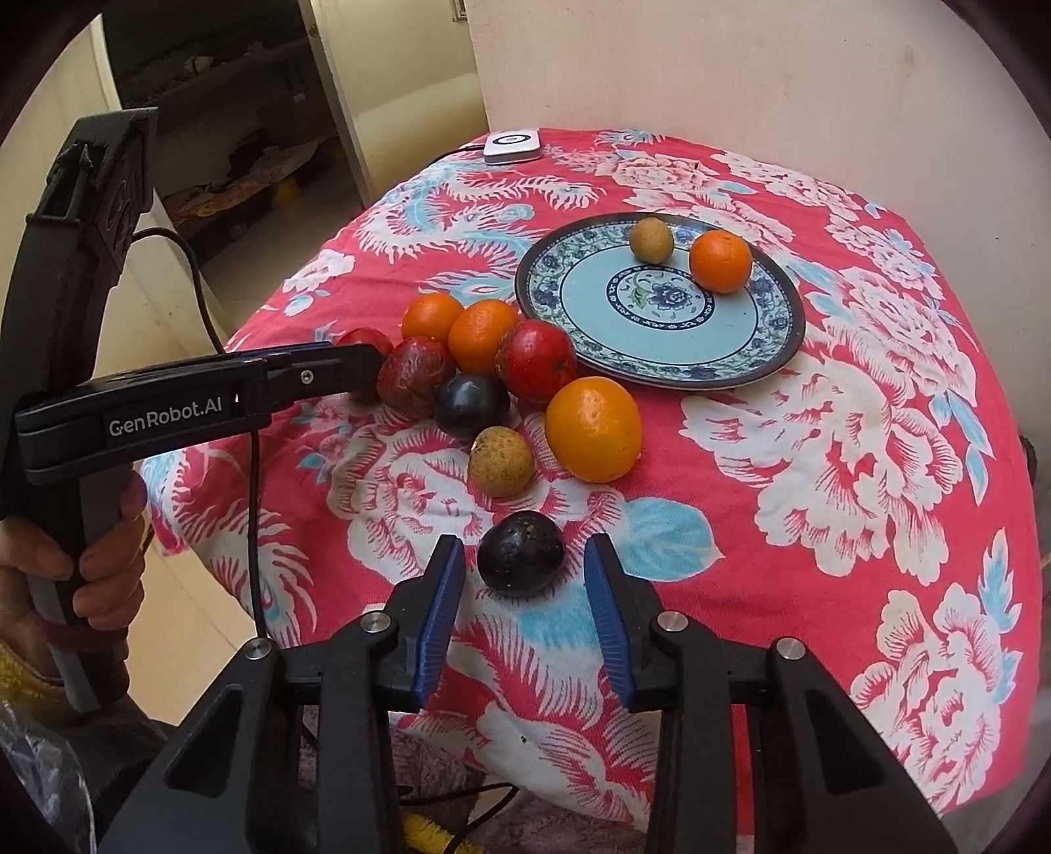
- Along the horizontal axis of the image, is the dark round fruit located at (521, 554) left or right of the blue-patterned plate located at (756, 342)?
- Left
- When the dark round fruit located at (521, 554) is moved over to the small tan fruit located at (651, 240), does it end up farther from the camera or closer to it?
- Farther
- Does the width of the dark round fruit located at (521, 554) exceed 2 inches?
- No
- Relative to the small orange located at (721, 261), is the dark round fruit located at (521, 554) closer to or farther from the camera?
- Closer
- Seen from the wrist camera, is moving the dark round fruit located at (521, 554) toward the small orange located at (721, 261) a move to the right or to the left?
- Right
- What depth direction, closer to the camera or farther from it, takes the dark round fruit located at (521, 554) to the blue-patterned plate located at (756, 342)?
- Farther
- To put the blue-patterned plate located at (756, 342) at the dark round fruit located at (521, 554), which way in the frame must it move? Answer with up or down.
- Down
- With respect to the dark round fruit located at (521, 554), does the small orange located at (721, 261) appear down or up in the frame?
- Up
